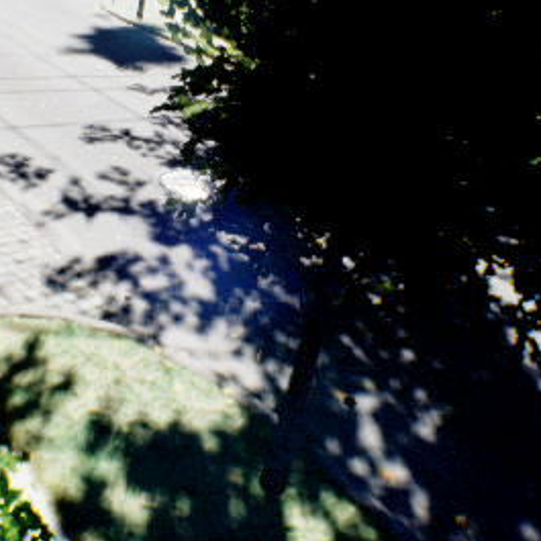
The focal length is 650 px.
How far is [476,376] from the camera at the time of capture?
24.1ft

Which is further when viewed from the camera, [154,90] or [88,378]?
[154,90]

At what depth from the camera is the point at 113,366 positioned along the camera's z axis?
5.83 m

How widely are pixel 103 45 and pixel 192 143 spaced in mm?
14180

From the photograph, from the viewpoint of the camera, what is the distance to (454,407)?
6.81 meters

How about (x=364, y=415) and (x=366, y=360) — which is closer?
(x=364, y=415)

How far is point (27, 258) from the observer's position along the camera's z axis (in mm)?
6996

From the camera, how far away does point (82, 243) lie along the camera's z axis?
24.8 feet

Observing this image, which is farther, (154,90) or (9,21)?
(9,21)

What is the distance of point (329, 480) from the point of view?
5.44 metres

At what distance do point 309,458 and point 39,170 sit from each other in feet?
18.5

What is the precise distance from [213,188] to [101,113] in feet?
11.2

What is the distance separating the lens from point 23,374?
545cm

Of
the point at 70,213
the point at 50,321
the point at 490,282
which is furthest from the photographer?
the point at 490,282

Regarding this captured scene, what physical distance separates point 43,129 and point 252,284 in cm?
504

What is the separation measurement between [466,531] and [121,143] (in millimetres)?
7420

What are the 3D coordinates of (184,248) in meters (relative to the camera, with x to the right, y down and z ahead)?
(-1.08, -0.30, 8.06)

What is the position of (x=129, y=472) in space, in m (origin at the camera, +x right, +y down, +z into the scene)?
(-1.04, 1.38, 4.96)

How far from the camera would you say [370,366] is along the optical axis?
7.01 m

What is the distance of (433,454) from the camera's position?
6.19m

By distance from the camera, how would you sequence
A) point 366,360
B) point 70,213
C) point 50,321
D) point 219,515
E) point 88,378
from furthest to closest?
1. point 70,213
2. point 366,360
3. point 50,321
4. point 88,378
5. point 219,515

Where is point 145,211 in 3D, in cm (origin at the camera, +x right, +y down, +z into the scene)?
(-169, -80, 865)

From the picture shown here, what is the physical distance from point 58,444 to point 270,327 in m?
2.69
